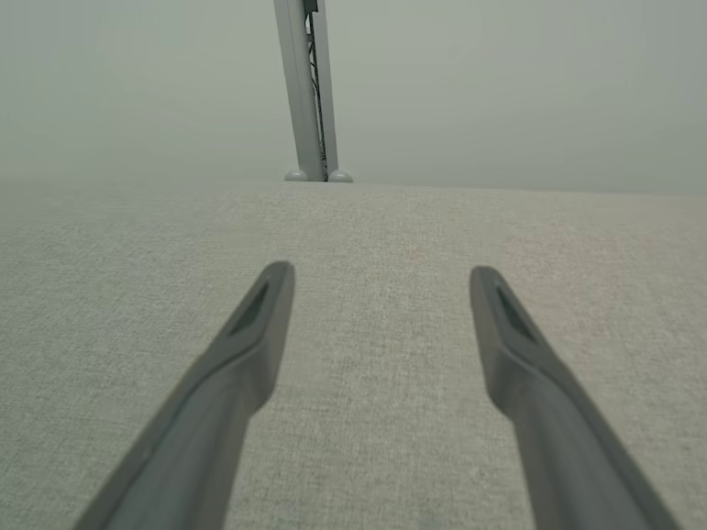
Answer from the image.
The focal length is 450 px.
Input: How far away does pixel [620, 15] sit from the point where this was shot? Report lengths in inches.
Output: Approximately 20.0 inches
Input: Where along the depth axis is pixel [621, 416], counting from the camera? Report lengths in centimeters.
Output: Approximately 18.9 centimeters
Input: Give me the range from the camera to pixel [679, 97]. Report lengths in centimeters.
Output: Approximately 54.1 centimeters
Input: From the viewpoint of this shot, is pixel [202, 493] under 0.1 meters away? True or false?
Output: True
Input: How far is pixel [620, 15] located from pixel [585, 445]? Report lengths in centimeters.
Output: Approximately 62.8 centimeters
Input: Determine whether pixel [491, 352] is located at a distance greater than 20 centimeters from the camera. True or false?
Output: False
